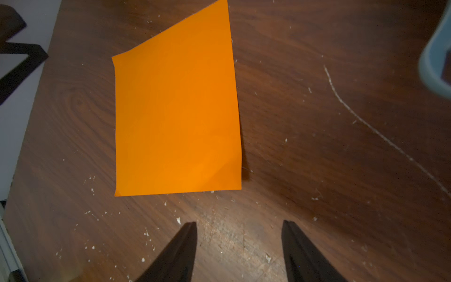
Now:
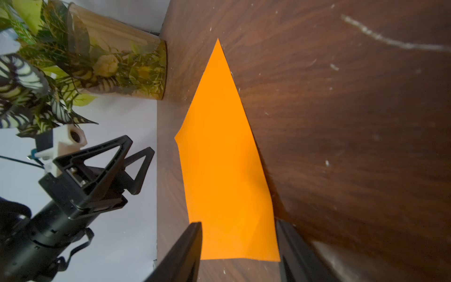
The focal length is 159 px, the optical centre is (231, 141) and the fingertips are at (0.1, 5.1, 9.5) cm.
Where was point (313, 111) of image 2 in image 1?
[289, 108]
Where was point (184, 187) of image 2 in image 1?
[116, 121]
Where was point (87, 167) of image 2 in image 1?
out of view
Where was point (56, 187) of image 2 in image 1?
out of view
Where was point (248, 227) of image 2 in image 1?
[209, 170]
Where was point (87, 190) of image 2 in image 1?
out of view
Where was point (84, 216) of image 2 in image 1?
out of view
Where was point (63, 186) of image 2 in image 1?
out of view
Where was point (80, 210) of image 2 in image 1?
out of view
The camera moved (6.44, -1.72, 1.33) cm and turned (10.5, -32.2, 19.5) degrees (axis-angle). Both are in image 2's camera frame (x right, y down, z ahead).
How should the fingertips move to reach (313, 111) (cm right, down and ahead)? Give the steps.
Match in image 1: (289, 108)
Lens distortion: small
Without the rotation = (289, 108) rotated by (-10.5, 32.2, -19.5) degrees = (407, 85)
Parallax in x = 407 - 313 = 94 px
Pixels from centre = 407 - 231 = 176 px
Depth = (focal length · move right - pixels from centre · move ahead) / parallax = (159 · 6.44 - 176 · 1.33) / 94 = (1023.96 - 234.08) / 94 = 789.88 / 94 = 8.4 cm
Right of the camera = (x - centre x) · depth / focal length = (313 - 231) · 8.4 / 159 = 4.3 cm
Down from the camera = (y - centre y) · depth / focal length = (111 - 141) · 8.4 / 159 = -1.6 cm
From the fingertips = (right, down, depth) - fingertips = (4.3, -1.6, 8.4) - (0.1, 5.1, 9.5) = (4.2, -6.7, -1.1) cm
Is that point where the fingertips would close? no
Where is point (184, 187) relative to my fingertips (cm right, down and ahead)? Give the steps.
Match in image 1: (116, 121)
Lens distortion: small
Without the rotation = (116, 121) rotated by (-10.5, 32.2, -19.5) degrees = (224, 170)
Parallax in x = 224 - 184 = 40 px
Pixels from centre = 224 - 231 = -7 px
Depth = (focal length · move right - pixels from centre · move ahead) / parallax = (159 · 6.44 - (-7) · 1.33) / 40 = (1023.96 - (-9.31)) / 40 = 1033.27 / 40 = 25.8 cm
Right of the camera ≈ -7.7 cm
Down from the camera ≈ 6.9 cm
From the fingertips = (right, down, depth) - fingertips = (-7.7, 6.9, 25.8) - (0.1, 5.1, 9.5) = (-7.8, 1.8, 16.3) cm
Is that point where the fingertips would close? no
